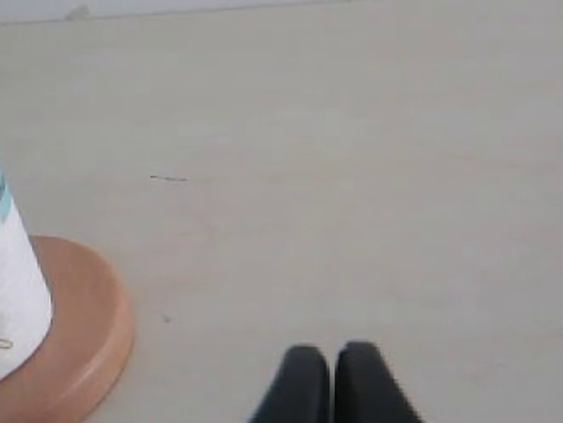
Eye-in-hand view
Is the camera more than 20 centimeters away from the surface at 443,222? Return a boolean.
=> True
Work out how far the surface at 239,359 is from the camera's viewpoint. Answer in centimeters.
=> I'd estimate 36.1 centimeters.
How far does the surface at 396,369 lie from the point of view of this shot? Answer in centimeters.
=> 34.5 centimeters.
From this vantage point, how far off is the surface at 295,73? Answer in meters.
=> Close to 0.568 meters.
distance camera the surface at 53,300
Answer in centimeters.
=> The camera is 37.4 centimeters from the surface at 53,300.
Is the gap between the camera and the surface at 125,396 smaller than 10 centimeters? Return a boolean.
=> False
